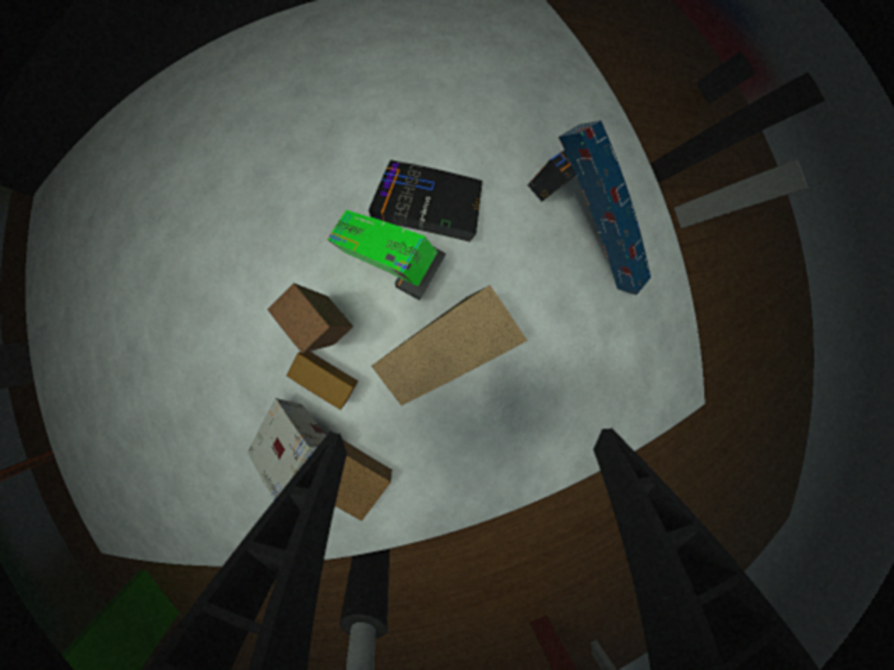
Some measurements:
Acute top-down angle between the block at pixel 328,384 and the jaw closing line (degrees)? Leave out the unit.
31
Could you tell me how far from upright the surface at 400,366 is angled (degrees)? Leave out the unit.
53
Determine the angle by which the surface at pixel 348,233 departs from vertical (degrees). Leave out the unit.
62
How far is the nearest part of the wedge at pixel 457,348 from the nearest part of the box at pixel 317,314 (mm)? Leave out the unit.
51
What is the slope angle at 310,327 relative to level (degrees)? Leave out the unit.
0
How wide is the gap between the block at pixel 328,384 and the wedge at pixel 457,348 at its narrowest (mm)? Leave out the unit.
24
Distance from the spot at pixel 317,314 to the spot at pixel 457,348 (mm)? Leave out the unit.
147
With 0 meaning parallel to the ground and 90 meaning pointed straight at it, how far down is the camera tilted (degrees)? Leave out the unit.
83
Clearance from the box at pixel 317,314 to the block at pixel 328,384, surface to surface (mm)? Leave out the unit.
23
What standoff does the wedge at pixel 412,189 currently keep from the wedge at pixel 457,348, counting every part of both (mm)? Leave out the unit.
73
